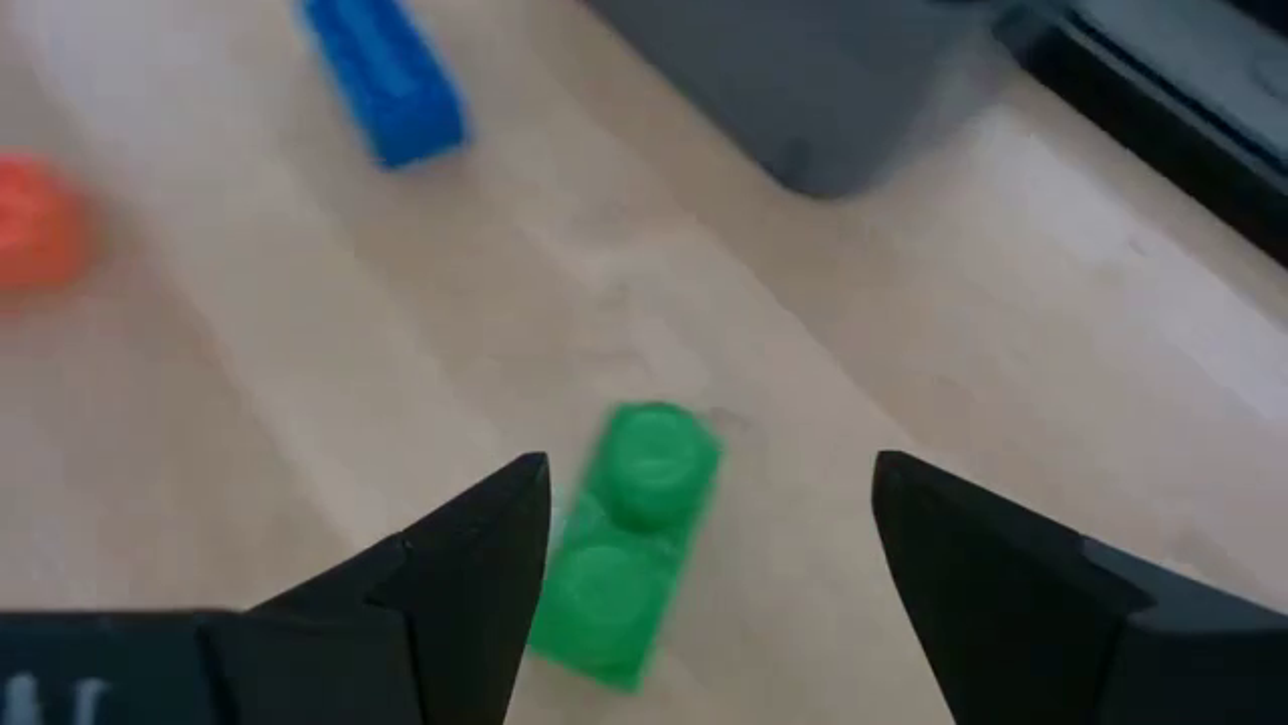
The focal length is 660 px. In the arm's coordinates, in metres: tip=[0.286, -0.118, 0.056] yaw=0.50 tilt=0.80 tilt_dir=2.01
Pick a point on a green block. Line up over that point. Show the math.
Green block: at (626, 534)
Spot straight below the gripper: (685, 526)
Error right in the image ≈ -0.012 m
Error up in the image ≈ -0.001 m
Image right, in the arm's axes = (cos(yaw), sin(yaw)) = (cos(0.50), sin(0.50)) = (0.878, 0.479)
Image up, in the arm's axes = (-sin(yaw), cos(yaw)) = (-0.479, 0.878)
Move = error right × image right + error up × image up = -0.012 × (0.878, 0.479) + (-0.001) × (-0.479, 0.878) = (-0.010, -0.007) m
Target = tip + move = (0.286, -0.118) + (-0.010, -0.007) = (0.276, -0.125) m
Length of the move = √((-0.010)² + (-0.007)²) = 0.012 m
Lined up to begin with (within 0.02 m)? 0.012 < 0.02, so yes
